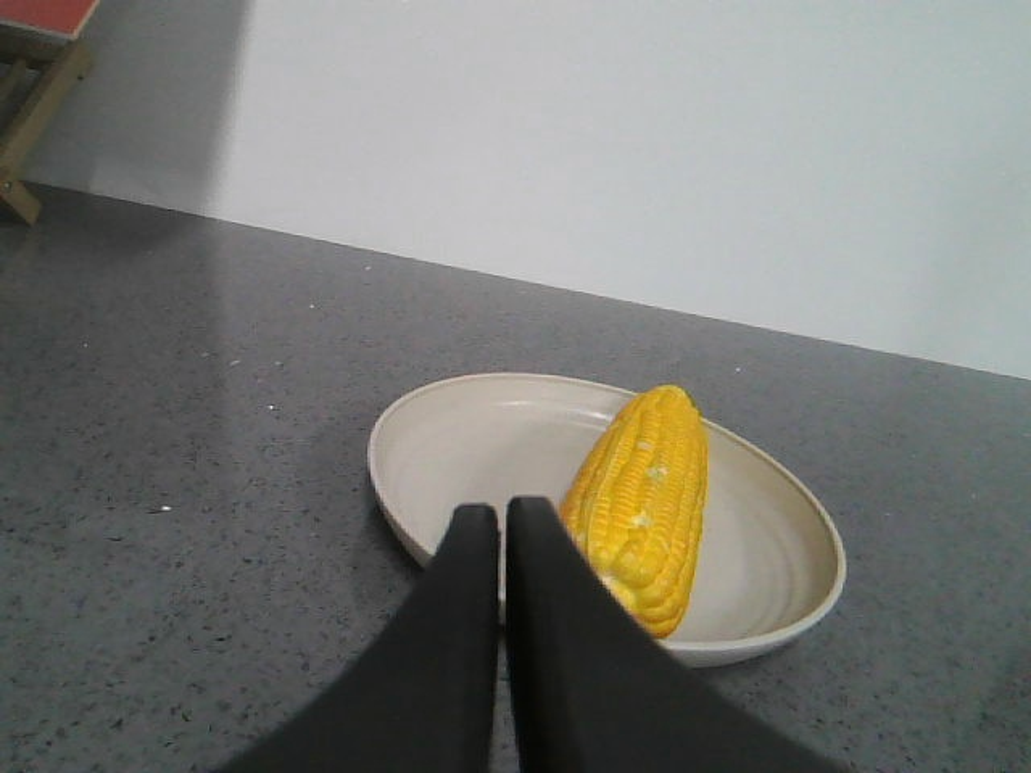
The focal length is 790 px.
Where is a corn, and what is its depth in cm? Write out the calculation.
Pixel: (632, 508)
Endpoints: (566, 494), (701, 517)
Apparent size = sqrt((701 - 566)**2 + (517 - 494)**2) = 137 px
True size ~ 5.6 cm
Depth = focal length * true size / apparent size = 790 * 5.6 / 137 = 32.3 cm
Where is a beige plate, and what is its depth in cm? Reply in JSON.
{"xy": [492, 438], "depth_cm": 41.1}
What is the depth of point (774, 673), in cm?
30.1
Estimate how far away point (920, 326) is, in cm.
71.3
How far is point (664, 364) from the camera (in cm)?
57.5
